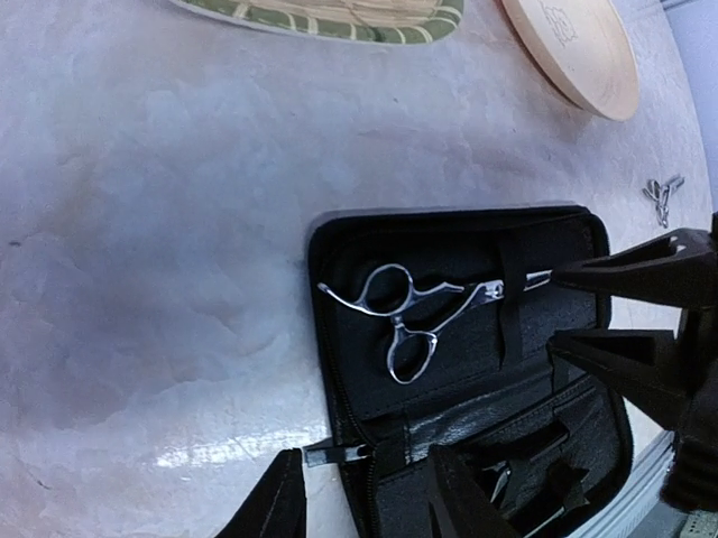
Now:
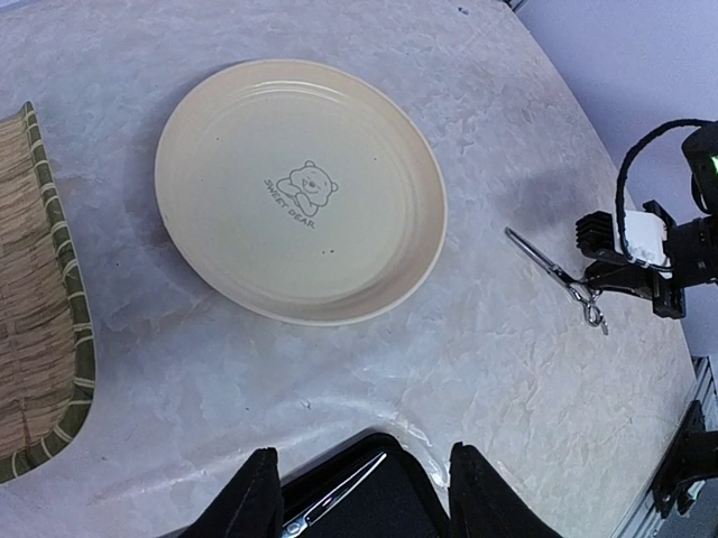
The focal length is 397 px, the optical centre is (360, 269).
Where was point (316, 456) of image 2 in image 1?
[546, 200]
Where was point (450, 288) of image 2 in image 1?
[622, 147]
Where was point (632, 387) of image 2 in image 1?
hidden
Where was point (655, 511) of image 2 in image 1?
[672, 450]
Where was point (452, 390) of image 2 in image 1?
[616, 216]
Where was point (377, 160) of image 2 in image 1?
[596, 38]
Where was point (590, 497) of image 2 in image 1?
hidden
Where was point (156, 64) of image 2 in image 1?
out of view
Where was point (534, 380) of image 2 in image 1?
hidden
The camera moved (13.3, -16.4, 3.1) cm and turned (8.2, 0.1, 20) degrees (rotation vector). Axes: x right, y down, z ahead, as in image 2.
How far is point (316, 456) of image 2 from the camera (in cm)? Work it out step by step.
Match in image 1: (546, 200)
Lens distortion: too large to triangulate
Estimated depth ~ 21.9 cm
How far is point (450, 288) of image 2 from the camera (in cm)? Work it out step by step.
Match in image 1: (622, 147)
Lens distortion: too large to triangulate
Estimated depth ~ 29.6 cm
